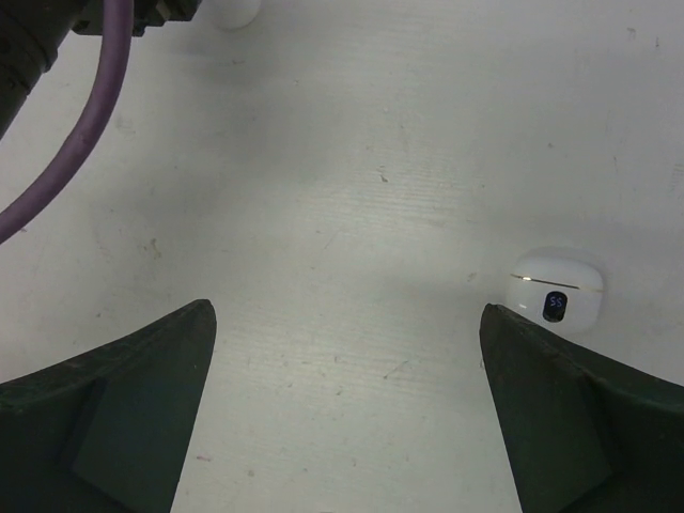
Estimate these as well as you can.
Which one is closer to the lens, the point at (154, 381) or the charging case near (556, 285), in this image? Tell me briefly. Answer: The point at (154, 381), by the look of it.
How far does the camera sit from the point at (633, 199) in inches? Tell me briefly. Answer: About 11.0 inches.
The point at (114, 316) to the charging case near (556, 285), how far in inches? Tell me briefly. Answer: Somewhere around 12.8 inches.
